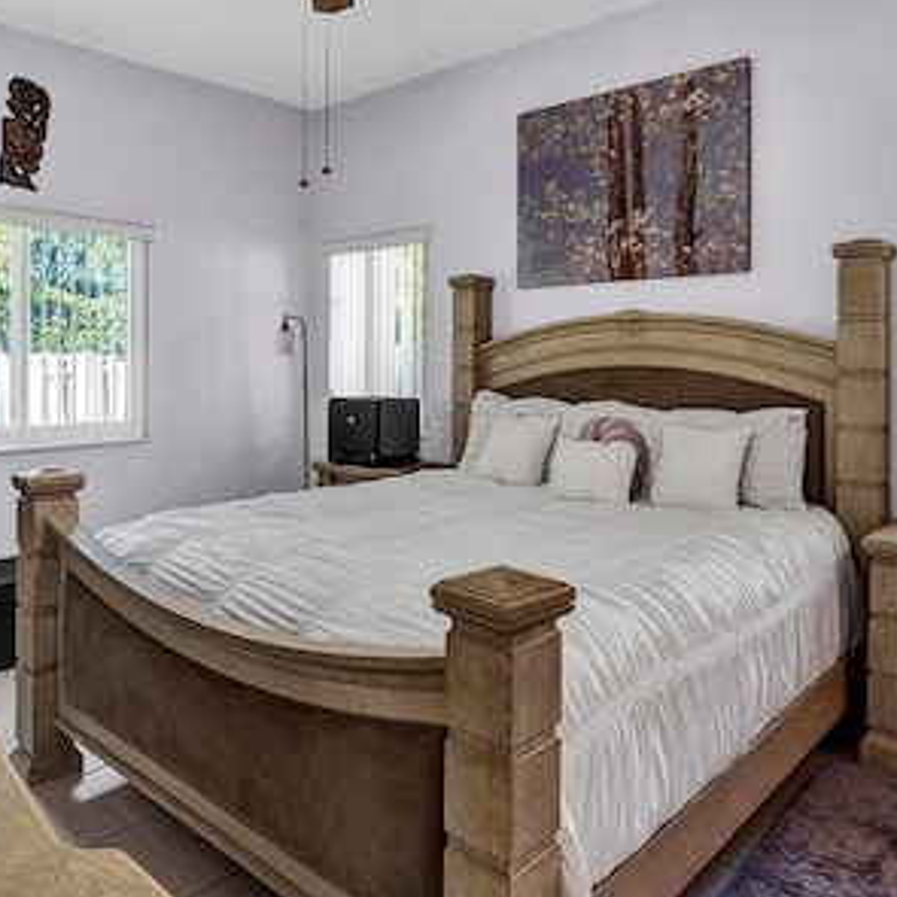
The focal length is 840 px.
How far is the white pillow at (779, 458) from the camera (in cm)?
304.3
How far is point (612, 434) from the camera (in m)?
3.346
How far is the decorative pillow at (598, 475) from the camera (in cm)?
316.8
